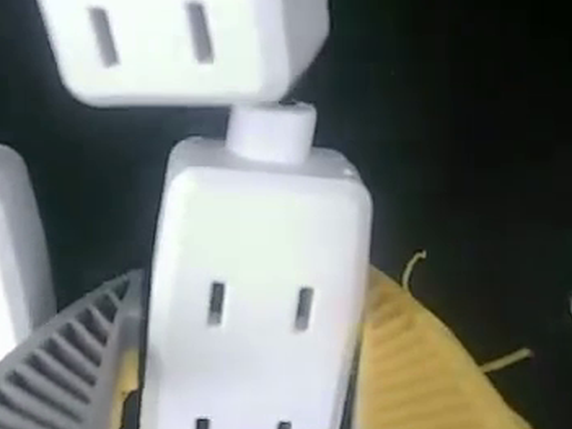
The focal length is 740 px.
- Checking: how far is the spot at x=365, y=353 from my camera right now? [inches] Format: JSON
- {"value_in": 4.3}
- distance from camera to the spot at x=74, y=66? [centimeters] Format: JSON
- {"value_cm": 7.9}
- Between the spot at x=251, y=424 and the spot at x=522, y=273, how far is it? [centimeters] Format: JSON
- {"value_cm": 5.2}
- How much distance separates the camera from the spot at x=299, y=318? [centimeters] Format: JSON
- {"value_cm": 10.5}
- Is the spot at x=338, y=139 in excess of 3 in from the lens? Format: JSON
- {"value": true}
